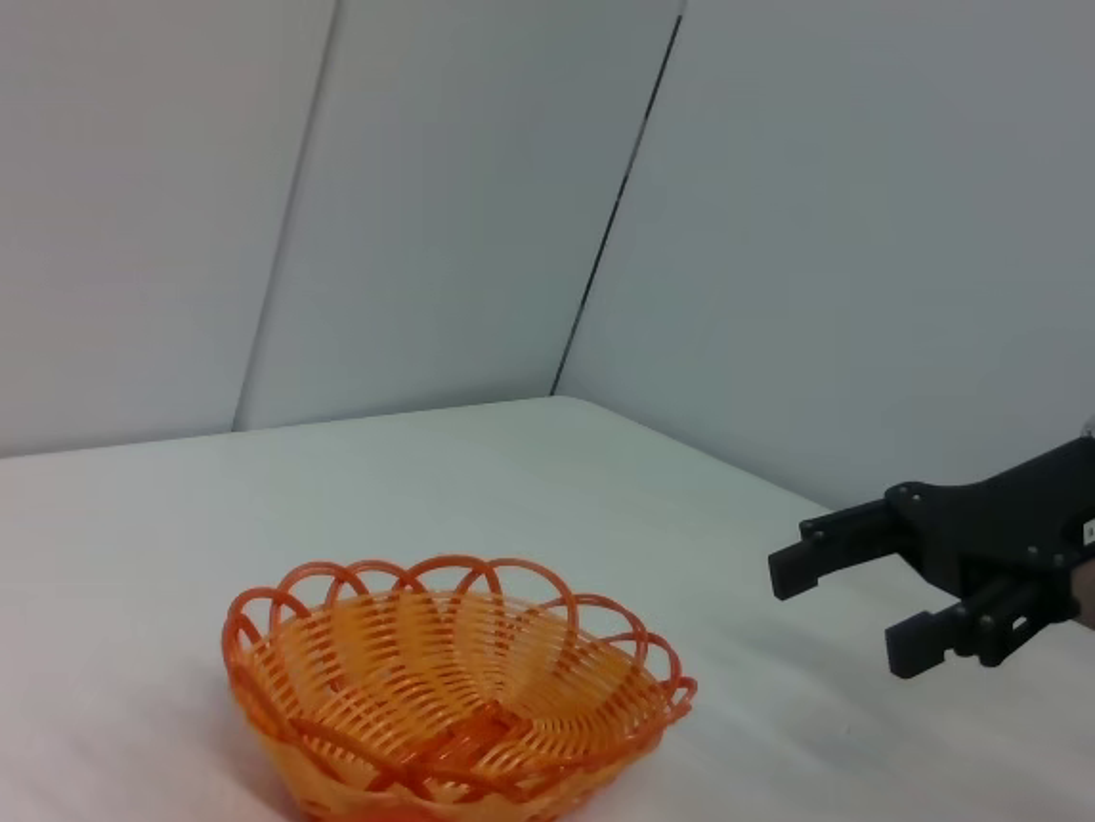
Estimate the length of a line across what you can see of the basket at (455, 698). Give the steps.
Physical span ≈ 13.9 cm
Opposite edges: (224, 662), (666, 727)
Span in the image = √((666 - 224)² + (727 - 662)²) = 447 px
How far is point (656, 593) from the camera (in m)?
0.591
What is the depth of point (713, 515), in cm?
75.2
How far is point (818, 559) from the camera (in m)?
0.464
